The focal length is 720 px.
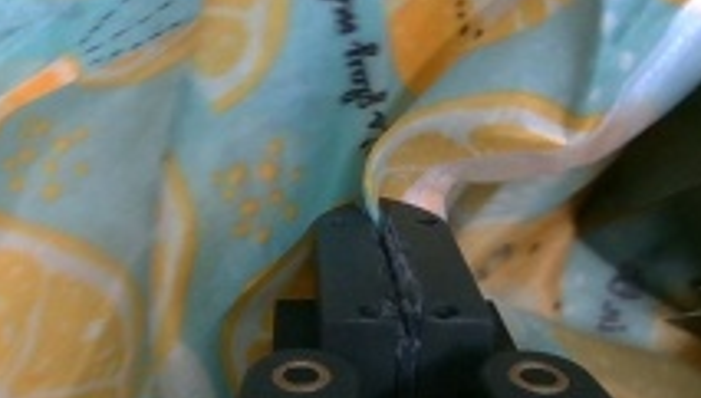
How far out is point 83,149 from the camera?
0.314 ft

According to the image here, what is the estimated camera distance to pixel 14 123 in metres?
0.09

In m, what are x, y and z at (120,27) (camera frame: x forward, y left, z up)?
(0.099, 0.032, 0.024)

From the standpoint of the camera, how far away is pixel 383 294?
81 mm

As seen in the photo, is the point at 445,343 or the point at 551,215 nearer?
the point at 445,343

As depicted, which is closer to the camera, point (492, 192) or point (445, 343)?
point (445, 343)

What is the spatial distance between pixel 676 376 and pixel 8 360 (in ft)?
0.29

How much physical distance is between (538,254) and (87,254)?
64 millimetres

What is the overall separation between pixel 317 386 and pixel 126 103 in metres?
0.05

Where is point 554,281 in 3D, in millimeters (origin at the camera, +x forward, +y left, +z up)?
(104, -29, -12)

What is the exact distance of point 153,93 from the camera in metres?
0.10

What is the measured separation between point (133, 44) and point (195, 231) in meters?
0.03

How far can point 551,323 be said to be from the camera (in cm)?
10.2

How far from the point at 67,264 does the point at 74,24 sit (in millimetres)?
33

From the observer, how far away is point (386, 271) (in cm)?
8.8

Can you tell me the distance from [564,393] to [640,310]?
40 mm

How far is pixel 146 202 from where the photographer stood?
9.6 centimetres

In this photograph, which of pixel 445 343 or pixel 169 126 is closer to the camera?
pixel 445 343

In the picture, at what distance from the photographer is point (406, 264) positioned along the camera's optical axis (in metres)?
0.09

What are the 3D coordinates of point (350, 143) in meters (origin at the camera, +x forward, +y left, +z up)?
(0.102, 0.000, 0.008)

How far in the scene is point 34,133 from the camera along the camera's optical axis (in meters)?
0.10
